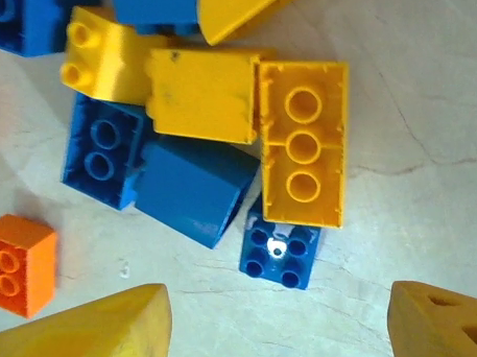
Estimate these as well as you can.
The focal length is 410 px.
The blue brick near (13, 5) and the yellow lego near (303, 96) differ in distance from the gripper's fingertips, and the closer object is the yellow lego.
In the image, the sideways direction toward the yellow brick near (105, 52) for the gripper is left.
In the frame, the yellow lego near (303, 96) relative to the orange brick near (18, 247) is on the right.
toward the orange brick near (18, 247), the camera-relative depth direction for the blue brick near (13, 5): farther
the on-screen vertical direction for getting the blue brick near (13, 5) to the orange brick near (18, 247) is down
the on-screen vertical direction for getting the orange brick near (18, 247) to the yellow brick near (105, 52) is up
